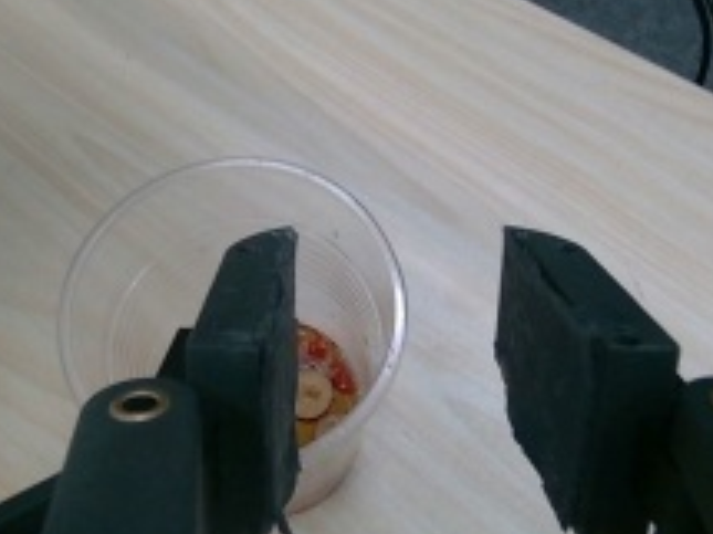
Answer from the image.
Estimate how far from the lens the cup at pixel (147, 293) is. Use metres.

It's roughly 0.163 m from the lens.

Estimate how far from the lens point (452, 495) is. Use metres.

It's roughly 0.217 m from the lens.

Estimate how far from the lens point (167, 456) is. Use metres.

It's roughly 0.061 m from the lens.

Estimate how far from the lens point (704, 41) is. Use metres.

It's roughly 1.178 m from the lens.

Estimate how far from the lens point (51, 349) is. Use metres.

It's roughly 0.239 m from the lens.

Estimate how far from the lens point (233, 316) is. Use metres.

It's roughly 0.079 m from the lens.

